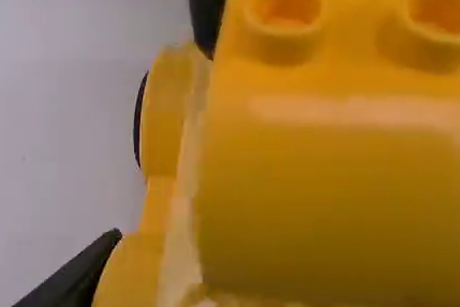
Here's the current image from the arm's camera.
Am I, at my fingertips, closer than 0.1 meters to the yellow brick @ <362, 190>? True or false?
True.
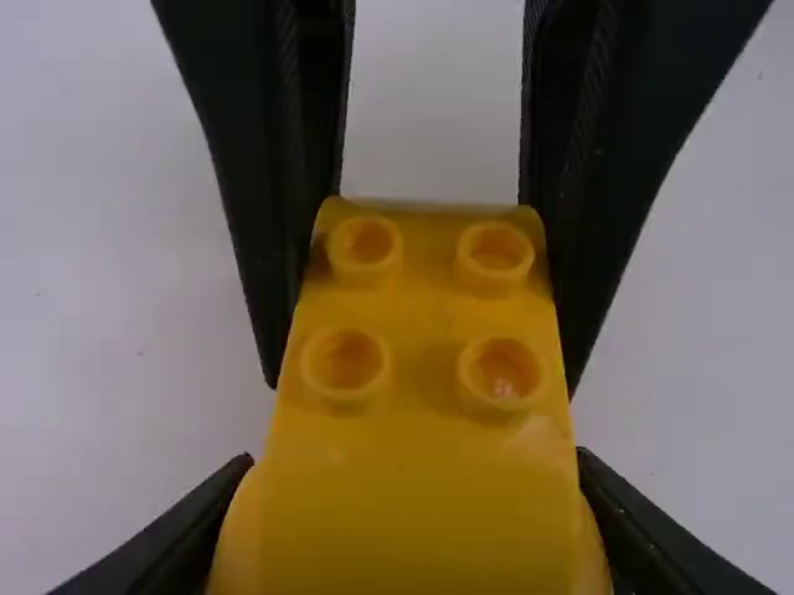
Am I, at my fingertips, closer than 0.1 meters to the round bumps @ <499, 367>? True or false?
True.
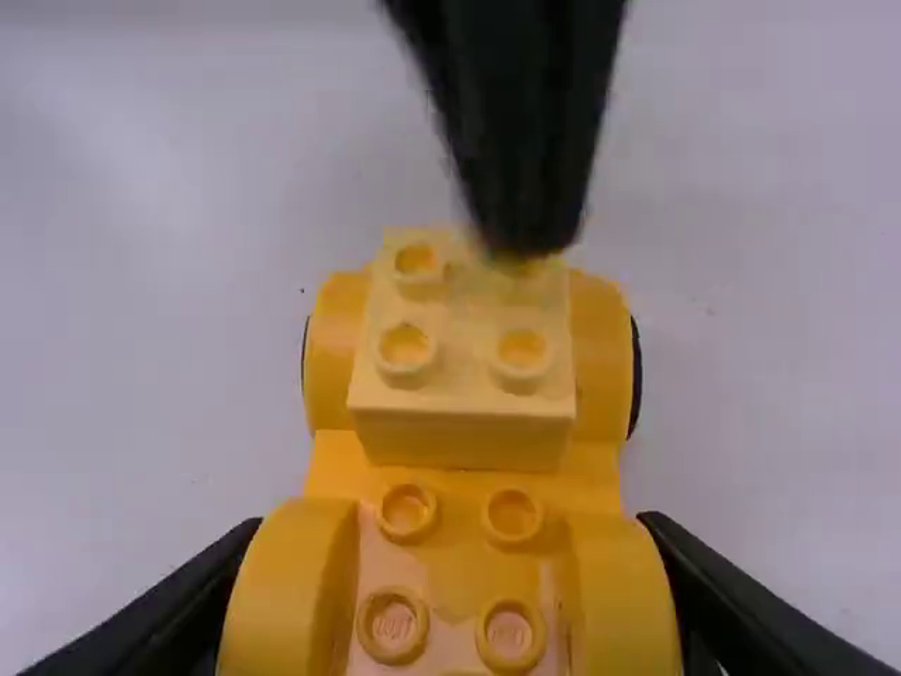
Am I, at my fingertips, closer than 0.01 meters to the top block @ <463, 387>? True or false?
False.
